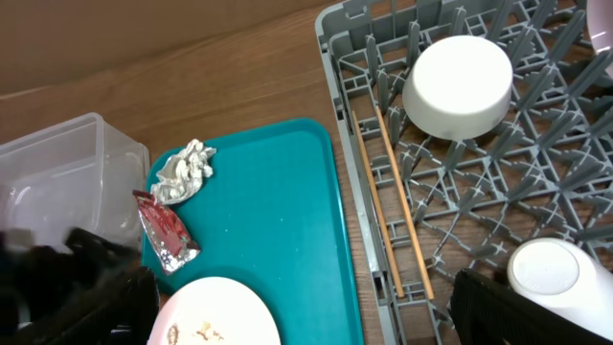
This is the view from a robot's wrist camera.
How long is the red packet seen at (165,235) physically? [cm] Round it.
approximately 11 cm
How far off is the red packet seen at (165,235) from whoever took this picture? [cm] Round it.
approximately 44 cm
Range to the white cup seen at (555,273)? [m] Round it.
approximately 0.23 m
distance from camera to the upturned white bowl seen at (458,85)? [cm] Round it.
approximately 33 cm
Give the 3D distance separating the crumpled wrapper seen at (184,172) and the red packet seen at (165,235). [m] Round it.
approximately 0.09 m
